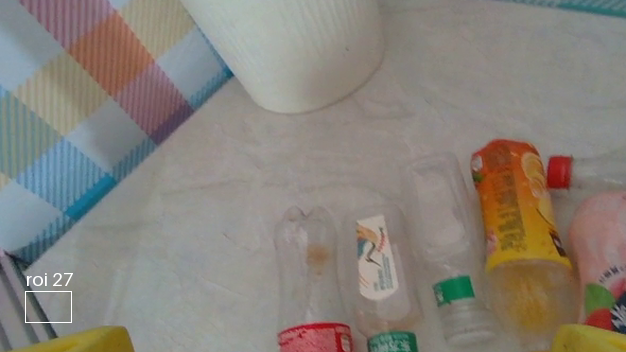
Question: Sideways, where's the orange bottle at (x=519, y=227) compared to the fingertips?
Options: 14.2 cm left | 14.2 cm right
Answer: 14.2 cm right

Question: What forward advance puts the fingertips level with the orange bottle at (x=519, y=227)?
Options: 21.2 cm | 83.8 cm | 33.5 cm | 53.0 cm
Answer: 21.2 cm

